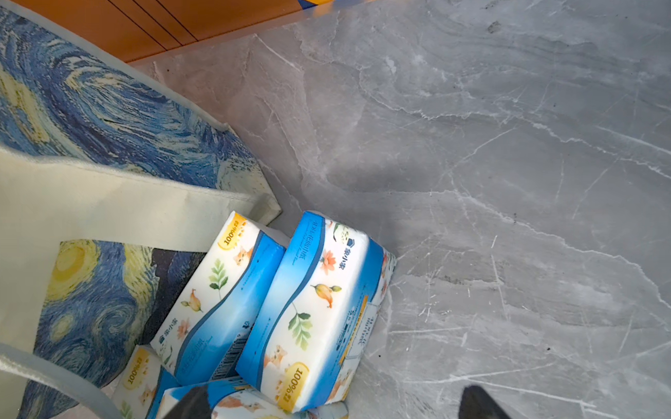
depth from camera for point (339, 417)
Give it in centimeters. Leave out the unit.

29.9

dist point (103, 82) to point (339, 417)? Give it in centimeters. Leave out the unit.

34.7

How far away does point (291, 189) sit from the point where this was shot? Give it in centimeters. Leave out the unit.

40.9

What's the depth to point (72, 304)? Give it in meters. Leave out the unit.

0.268

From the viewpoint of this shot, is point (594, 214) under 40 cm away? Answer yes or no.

yes

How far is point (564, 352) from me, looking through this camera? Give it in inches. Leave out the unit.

10.4

